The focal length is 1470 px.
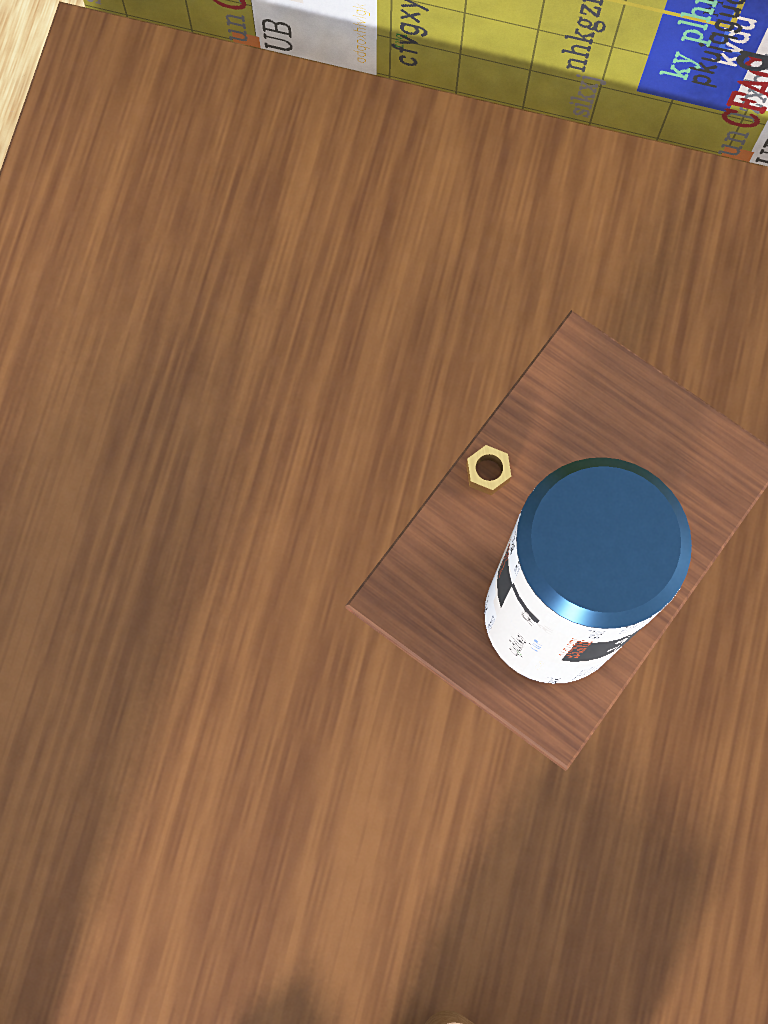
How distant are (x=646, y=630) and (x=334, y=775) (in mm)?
288

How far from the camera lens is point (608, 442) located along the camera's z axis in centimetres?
58.7

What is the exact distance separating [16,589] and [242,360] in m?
0.18

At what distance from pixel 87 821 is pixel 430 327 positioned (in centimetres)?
34.3

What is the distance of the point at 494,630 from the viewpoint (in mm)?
542

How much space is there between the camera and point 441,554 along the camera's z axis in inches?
22.64

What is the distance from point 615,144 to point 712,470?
379mm

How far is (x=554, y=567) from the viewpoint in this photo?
1.434ft

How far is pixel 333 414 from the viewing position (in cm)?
85.6

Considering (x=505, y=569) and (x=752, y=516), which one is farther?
(x=752, y=516)

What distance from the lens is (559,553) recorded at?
1.437ft

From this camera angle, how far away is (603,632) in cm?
44.4

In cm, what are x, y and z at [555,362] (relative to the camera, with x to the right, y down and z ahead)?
(6.9, -6.1, 59.5)

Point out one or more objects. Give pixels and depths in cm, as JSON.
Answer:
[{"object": "can", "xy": [586, 568], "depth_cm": 43.7}]

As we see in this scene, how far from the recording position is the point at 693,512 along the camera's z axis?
0.58 m

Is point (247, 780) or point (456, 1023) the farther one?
point (247, 780)

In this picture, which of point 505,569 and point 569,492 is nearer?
point 569,492

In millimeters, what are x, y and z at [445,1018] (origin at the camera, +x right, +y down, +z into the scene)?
(31, 254, 736)
